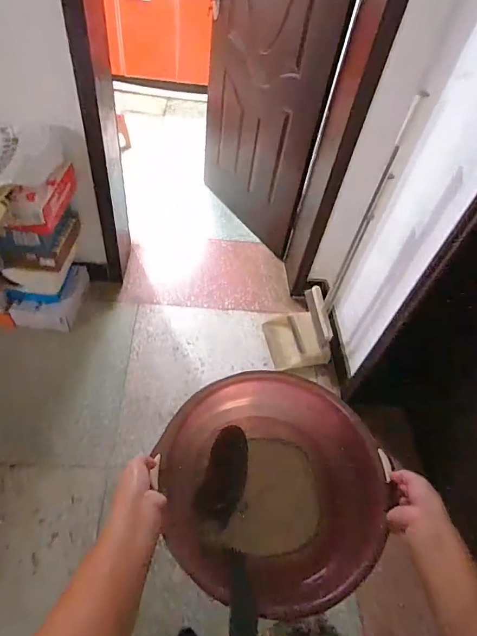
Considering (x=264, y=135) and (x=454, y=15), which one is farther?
(x=264, y=135)

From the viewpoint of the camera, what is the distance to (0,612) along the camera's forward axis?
105.2 centimetres

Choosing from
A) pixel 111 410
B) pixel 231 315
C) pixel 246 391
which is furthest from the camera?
pixel 231 315

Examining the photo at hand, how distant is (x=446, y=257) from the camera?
100.1 cm

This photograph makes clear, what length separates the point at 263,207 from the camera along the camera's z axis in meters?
2.091

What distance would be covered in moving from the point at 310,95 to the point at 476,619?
1.700 metres

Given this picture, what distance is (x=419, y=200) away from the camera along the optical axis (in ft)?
3.729

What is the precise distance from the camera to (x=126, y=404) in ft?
4.920

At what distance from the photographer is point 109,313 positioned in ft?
5.905

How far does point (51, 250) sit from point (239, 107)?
4.063 feet

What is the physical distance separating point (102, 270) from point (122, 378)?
1.701 feet

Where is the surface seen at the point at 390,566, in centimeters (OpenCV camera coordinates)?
(20.0, 32.9, 50.8)

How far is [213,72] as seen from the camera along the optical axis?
1990 millimetres

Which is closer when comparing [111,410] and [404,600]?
[404,600]

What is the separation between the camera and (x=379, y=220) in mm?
1322

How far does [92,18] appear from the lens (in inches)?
45.14

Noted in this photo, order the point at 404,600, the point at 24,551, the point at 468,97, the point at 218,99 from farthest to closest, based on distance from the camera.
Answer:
1. the point at 218,99
2. the point at 24,551
3. the point at 468,97
4. the point at 404,600

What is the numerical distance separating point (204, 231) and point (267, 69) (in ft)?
2.881

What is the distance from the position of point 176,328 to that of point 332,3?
4.476 feet

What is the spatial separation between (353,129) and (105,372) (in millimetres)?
1344

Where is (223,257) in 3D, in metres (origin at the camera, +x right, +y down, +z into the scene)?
(-0.082, -0.331, 2.099)

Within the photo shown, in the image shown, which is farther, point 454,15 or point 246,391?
point 454,15

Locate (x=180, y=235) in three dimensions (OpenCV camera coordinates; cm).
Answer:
(-33.3, -47.4, 221.3)
